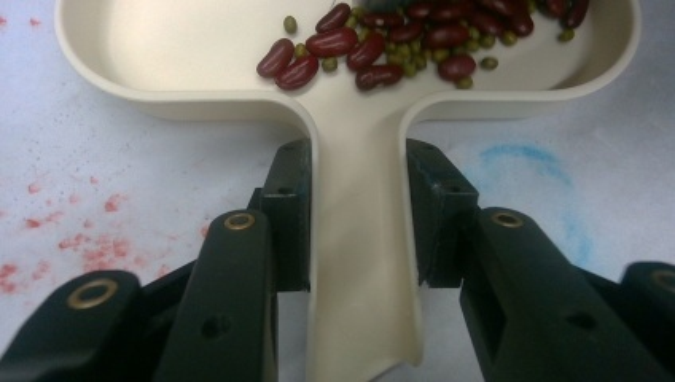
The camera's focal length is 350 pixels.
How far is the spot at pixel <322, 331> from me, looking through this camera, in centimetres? Close to 9 centimetres.
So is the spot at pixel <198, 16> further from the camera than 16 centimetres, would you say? No
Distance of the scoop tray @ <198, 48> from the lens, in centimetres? I'd say 12 centimetres.
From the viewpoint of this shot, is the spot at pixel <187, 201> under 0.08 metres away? No
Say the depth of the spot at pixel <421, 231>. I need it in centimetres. Looks like 8 centimetres.
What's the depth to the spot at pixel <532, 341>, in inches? It's about 2 inches away.
